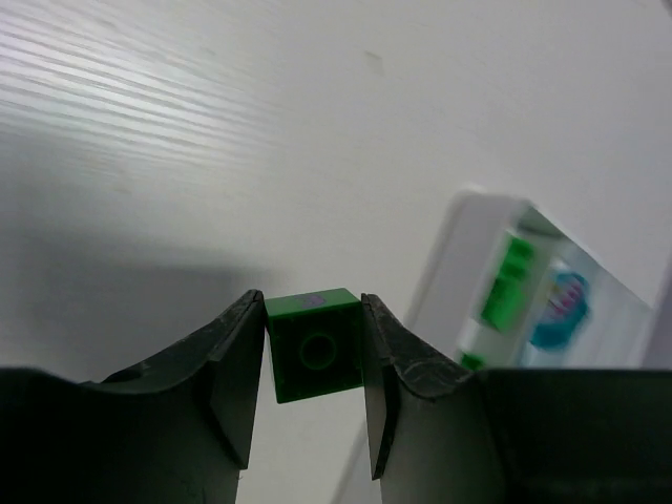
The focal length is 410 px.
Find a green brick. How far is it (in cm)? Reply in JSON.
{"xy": [313, 328], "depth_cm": 13.3}
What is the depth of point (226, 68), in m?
0.167
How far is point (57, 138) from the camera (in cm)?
14.2
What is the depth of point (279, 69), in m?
0.180
